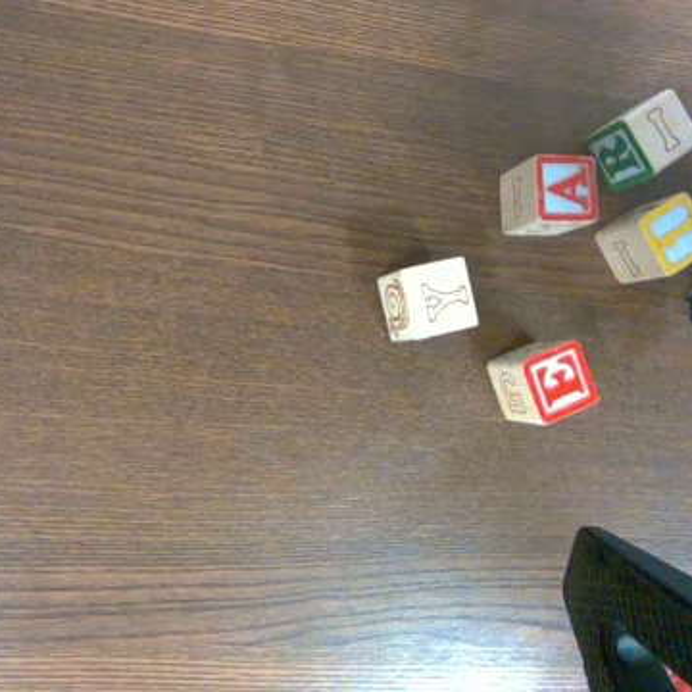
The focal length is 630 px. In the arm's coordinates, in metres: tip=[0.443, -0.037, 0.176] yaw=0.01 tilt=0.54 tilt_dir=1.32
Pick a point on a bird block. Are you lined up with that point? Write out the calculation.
Bird block: at (548, 189)
Where the gripper would land: (201, 450)
Offset right in the image ≈ 0.148 m
Offset up in the image ≈ 0.116 m
Image right, in the arm's axes = (cos(yaw), sin(yaw)) = (cos(0.01), sin(0.01)) = (1.000, 0.010)
Image up, in the arm's axes = (-sin(yaw), cos(yaw)) = (-0.010, 1.000)
Move = offset right · image right + offset up · image up = 0.148 · (1.000, 0.010) + 0.116 · (-0.010, 1.000) = (0.147, 0.117) m
New position = tip + move = (0.443, -0.037) + (0.147, 0.117) = (0.590, 0.080) m
Distance to move = √(0.147² + 0.117²) = 0.188 m
Lined up (within 0.02 m)? 0.188 ≥ 0.02, so no
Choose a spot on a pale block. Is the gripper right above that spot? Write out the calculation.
Pale block: at (425, 291)
Where the gripper would land: (201, 450)
Offset right in the image ≈ 0.091 m
Offset up in the image ≈ 0.069 m
Image right, in the arm's axes = (cos(yaw), sin(yaw)) = (cos(0.01), sin(0.01)) = (1.000, 0.010)
Image up, in the arm's axes = (-sin(yaw), cos(yaw)) = (-0.010, 1.000)
Move = offset right · image right + offset up · image up = 0.091 · (1.000, 0.010) + 0.069 · (-0.010, 1.000) = (0.090, 0.070) m
New position = tip + move = (0.443, -0.037) + (0.090, 0.070) = (0.533, 0.033) m
Distance to move = √(0.090² + 0.070²) = 0.114 m
Lined up (within 0.02 m)? 0.114 ≥ 0.02, so no
